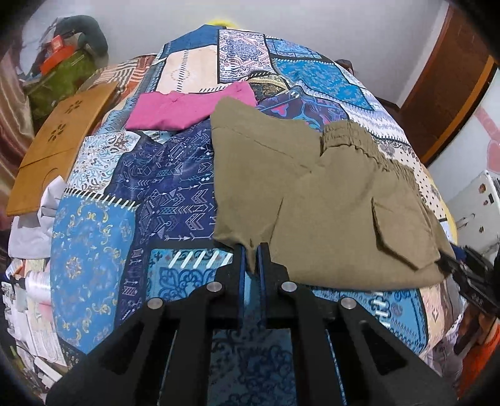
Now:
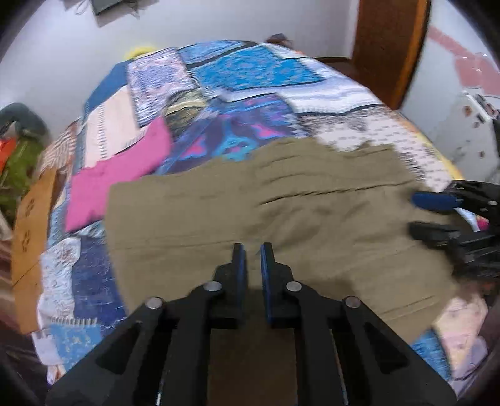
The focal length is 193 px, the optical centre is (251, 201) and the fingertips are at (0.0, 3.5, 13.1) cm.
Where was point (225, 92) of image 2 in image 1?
[303, 86]
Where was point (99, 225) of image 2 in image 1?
[163, 134]
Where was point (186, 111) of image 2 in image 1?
[268, 86]
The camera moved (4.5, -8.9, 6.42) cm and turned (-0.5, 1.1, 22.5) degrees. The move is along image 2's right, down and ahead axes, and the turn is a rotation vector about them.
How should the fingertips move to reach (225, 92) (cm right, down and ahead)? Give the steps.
In image 1: (303, 86)
Lens distortion: too large to triangulate
Depth ≈ 27.0 cm
Right of the camera ≈ -4.2 cm
Down from the camera ≈ -17.5 cm
Offset = (right, down, depth) - fingertips = (-4.2, -17.5, 27.0) - (0.0, 3.5, 13.1) = (-4.2, -21.0, 13.9) cm
If I closed now, would that point be between the fingertips? no
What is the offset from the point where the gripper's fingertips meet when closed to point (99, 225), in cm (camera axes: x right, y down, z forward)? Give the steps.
In image 1: (163, 134)
Lens distortion: too large to triangulate
Depth ≈ 23.2 cm
Right of the camera ≈ -23.9 cm
Down from the camera ≈ 3.8 cm
Offset = (right, down, depth) - fingertips = (-23.9, 3.8, 23.2) - (0.0, 3.5, 13.1) = (-23.9, 0.3, 10.1) cm
If I closed now, would that point be between the fingertips? no
